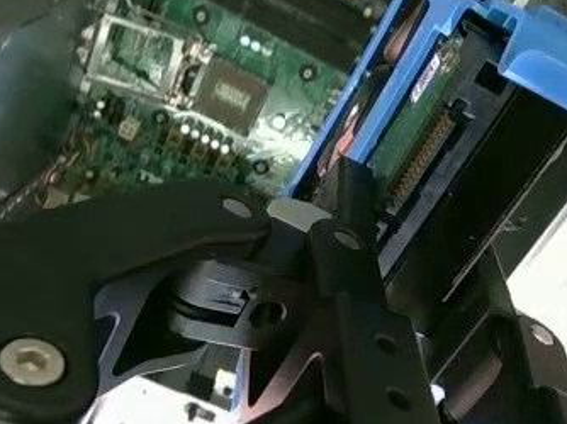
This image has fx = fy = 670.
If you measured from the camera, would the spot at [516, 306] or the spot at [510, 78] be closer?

spot at [510, 78]

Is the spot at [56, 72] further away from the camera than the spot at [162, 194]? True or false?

true

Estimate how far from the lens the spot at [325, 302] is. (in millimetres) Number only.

97

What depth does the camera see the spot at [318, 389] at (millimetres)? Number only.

88

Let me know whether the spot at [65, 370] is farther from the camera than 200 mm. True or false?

false

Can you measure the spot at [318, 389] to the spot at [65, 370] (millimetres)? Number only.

33

